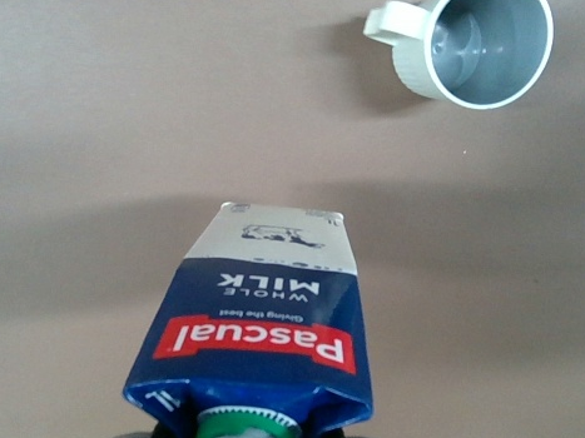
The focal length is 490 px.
Input: depth from camera for the milk seen at (262, 331)
Output: 13.0 centimetres
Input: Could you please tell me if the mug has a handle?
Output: Yes, the mug has a handle on its side.
Input: Which one is closer to the lens, point (320, 36) or point (97, 427), in this image?
Output: point (320, 36)
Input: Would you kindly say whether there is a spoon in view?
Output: No, there isn't.
Input: Estimate how far from the lens point (500, 386) is.
Output: 51.2 centimetres
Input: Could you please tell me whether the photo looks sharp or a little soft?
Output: A little soft and grainy
